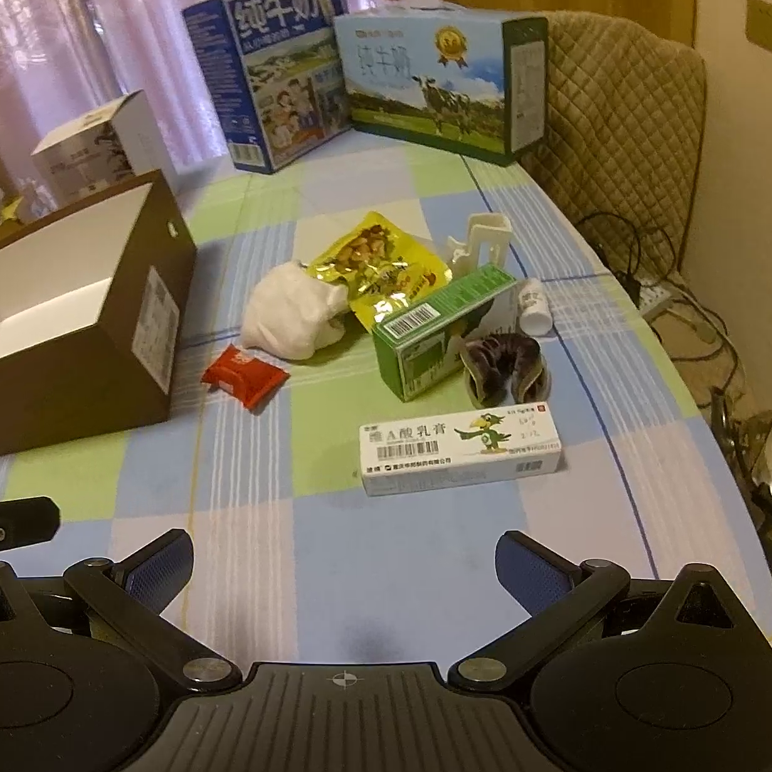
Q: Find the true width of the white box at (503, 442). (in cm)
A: approx. 4.6 centimetres
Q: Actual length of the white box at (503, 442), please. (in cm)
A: approx. 12.7 centimetres
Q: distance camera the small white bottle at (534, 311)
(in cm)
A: approx. 34.2 centimetres
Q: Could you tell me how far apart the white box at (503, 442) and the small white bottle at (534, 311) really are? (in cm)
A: approx. 12.8 centimetres
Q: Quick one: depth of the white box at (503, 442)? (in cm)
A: approx. 28.0 centimetres
